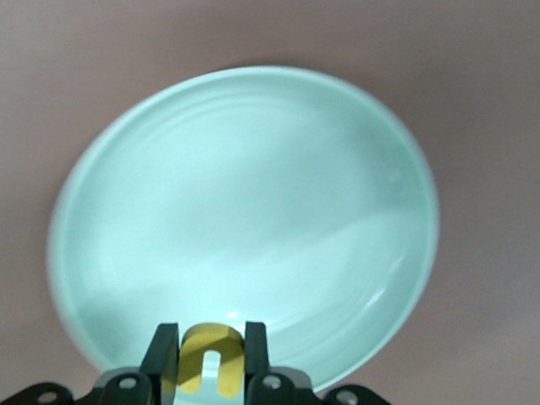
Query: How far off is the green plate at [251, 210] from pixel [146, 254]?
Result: Close to 61 mm.
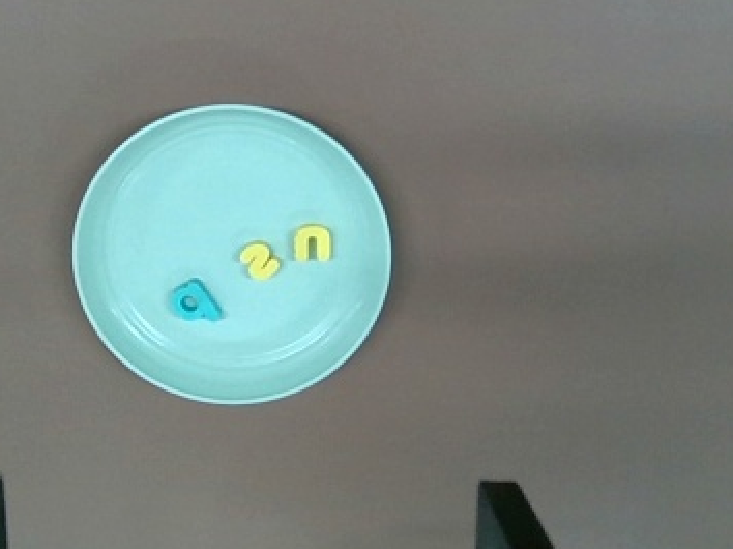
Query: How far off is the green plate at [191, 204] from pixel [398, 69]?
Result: Close to 154 mm.
